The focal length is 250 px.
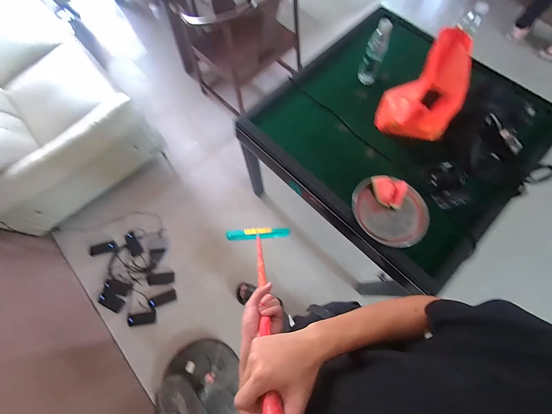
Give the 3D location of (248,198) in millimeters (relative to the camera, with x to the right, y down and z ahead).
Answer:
(-183, -58, 1671)

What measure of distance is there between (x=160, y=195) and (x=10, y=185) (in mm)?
681

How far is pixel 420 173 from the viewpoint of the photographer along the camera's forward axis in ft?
2.84

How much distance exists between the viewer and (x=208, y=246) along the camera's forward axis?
161.0 centimetres

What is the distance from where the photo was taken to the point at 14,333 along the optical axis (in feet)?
2.97

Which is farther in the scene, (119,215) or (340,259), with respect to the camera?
(340,259)

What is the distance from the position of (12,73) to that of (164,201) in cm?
126.7

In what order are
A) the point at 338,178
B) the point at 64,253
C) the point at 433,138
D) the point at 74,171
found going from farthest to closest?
the point at 64,253 → the point at 74,171 → the point at 338,178 → the point at 433,138

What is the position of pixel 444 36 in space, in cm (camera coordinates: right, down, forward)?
(54.0, -54.6, 79.9)

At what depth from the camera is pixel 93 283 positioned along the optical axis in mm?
1501

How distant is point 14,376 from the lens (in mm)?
847

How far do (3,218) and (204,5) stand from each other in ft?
6.89

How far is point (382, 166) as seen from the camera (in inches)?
36.37

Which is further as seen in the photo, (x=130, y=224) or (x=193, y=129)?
(x=193, y=129)

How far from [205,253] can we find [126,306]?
1.734 ft

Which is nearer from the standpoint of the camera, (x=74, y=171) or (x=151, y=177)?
(x=74, y=171)

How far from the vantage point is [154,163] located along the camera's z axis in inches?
67.09

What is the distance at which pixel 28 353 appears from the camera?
91.6cm

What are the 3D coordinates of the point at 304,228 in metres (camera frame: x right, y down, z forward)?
(0.227, 0.171, 1.980)

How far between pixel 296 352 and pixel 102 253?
166.7 centimetres

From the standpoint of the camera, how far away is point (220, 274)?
61.83 inches

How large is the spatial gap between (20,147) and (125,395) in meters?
1.36

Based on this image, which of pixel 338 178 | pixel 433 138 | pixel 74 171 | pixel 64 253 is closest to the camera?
pixel 433 138
